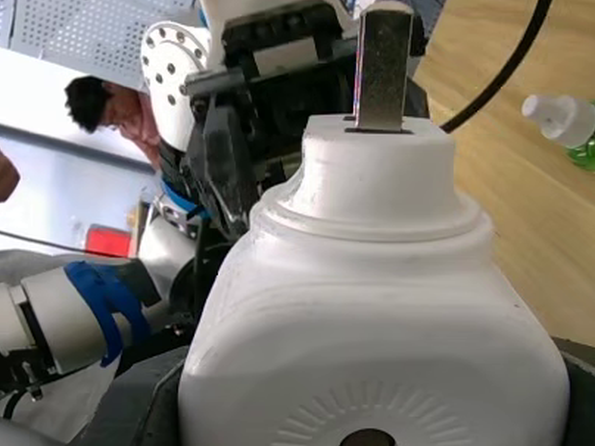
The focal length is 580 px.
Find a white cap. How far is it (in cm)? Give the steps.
Location: (566, 118)
Endpoints: (525, 99), (594, 133)
Size in the image = sqrt((594 - 525)^2 + (133 - 99)^2) = 77 px
Physical size: about 4.5 cm
Depth = focal length * physical size / size in the image = 580 * 4.5 / 77 = 33.9 cm
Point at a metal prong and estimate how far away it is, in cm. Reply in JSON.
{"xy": [382, 34], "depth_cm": 7.9}
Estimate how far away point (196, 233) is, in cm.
34.4
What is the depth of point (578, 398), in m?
0.081
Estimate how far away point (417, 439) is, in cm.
8.3
